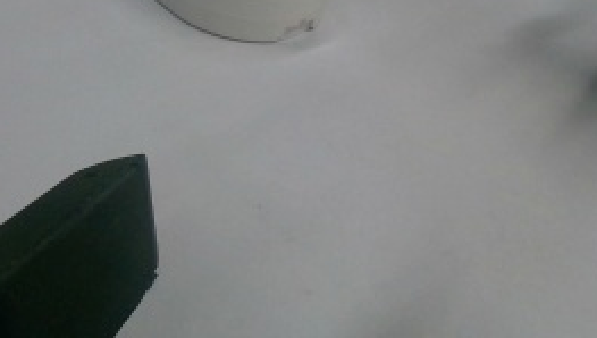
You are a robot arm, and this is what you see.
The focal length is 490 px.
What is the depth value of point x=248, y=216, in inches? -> Around 7.5 in.
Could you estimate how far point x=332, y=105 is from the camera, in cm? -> Estimated at 25.1 cm.
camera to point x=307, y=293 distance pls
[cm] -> Point x=307, y=293 sits about 17.4 cm away.
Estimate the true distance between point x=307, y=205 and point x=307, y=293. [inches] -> It's about 1.6 in.
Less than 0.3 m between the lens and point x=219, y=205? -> Yes
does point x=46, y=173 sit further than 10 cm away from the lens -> Yes
